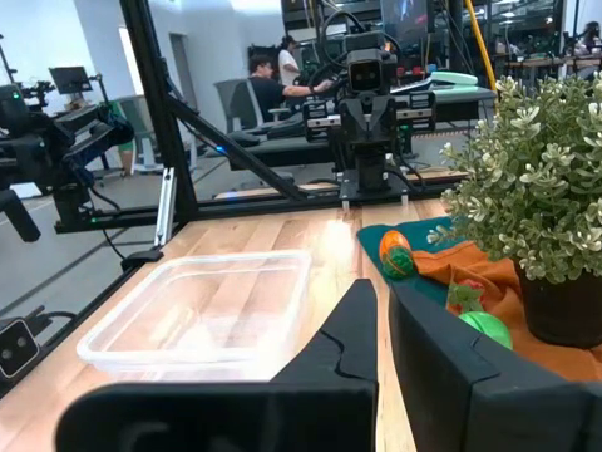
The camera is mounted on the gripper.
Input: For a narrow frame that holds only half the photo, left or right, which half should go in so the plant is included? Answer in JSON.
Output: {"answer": "right"}
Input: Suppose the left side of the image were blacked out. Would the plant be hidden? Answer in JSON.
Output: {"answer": "no"}
